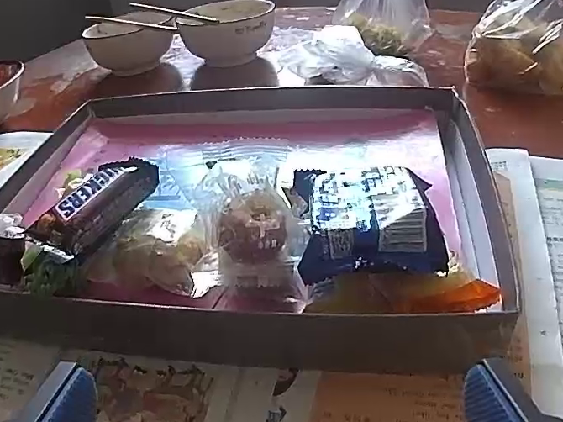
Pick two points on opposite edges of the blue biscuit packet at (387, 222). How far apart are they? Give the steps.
Actual size ≈ 5.5 cm
Edges: (308, 227), (436, 219)
Size in the image = √((436 - 308)² + (227 - 219)²) = 128 px
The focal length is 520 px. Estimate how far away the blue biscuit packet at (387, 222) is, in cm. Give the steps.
Depth = focal length · actual size / size in the image = 520 · 5.5 / 128 = 22.3 cm
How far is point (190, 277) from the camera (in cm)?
23.7
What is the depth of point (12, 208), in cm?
32.0
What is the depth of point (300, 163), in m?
0.353
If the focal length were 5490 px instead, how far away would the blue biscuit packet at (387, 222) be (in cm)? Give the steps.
Depth = focal length · actual size / size in the image = 5490 · 5.5 / 128 = 235.9 cm
